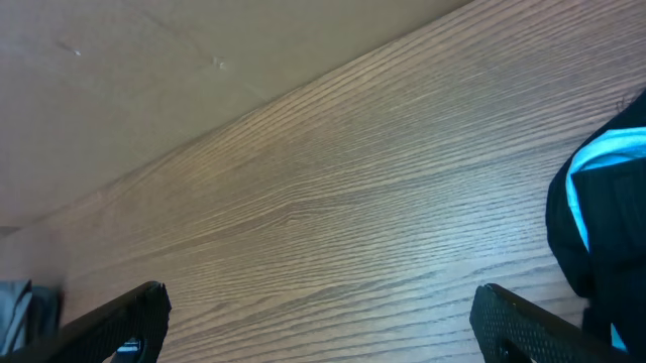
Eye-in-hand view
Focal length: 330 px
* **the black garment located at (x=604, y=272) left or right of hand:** Right.
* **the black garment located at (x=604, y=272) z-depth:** 217 mm.
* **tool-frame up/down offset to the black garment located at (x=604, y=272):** 75 mm down.
